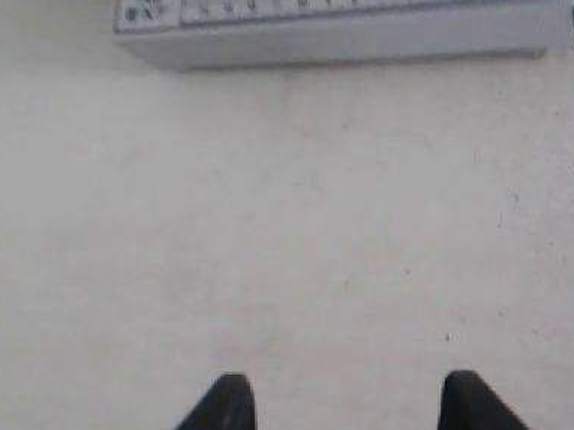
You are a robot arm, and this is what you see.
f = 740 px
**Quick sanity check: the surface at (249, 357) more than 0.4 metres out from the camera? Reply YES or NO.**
NO

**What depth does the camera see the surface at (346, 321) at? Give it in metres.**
0.276

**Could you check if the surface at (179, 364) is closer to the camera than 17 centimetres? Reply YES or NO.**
NO

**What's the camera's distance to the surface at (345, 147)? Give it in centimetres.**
29.0

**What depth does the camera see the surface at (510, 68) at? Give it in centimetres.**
26.8

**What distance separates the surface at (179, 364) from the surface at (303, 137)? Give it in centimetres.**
10.4

